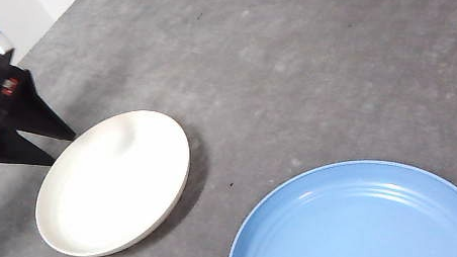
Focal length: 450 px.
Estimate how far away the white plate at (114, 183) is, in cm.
49.6
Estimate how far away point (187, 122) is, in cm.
55.2
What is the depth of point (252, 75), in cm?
55.0
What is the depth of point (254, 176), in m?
0.461
